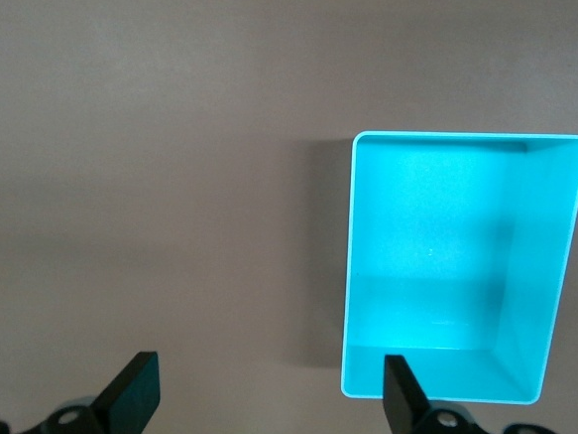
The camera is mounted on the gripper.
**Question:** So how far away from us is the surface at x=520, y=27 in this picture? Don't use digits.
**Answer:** forty-five centimetres

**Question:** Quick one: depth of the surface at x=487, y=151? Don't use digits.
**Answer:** forty-eight centimetres

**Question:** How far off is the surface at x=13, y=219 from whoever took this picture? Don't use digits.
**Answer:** fifty-six centimetres

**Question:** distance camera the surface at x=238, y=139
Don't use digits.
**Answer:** fifty-one centimetres

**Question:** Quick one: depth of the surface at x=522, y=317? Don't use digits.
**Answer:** forty-six centimetres

